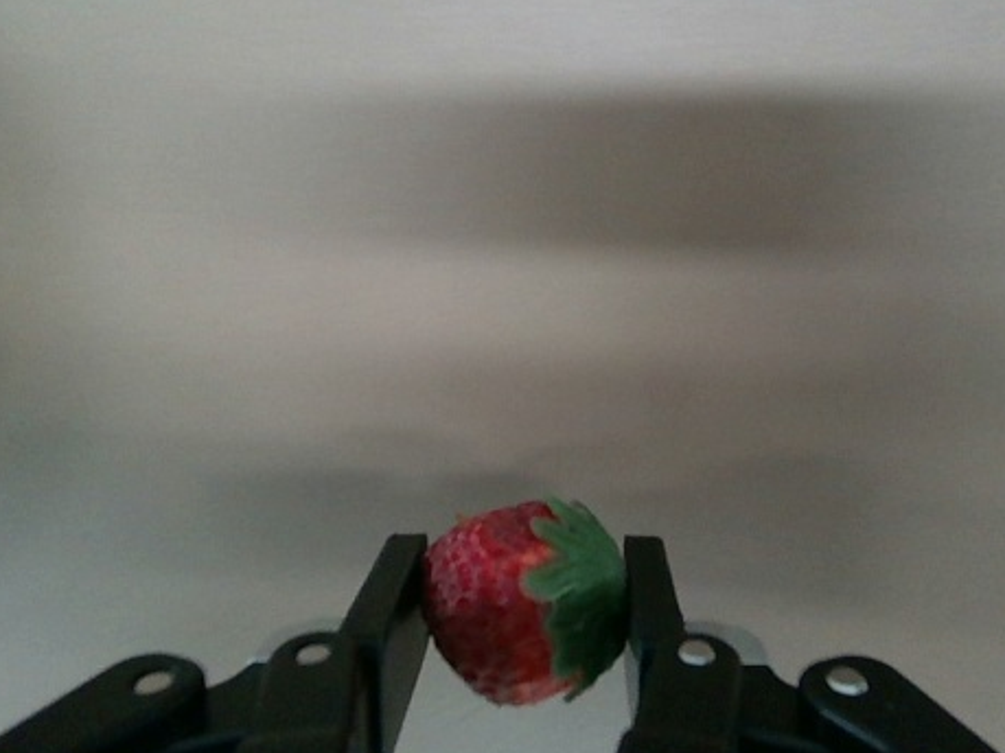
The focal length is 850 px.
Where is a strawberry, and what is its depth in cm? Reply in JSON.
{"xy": [522, 581], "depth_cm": 13.3}
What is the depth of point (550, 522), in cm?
14.2
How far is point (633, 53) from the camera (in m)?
0.15
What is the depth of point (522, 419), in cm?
17.3
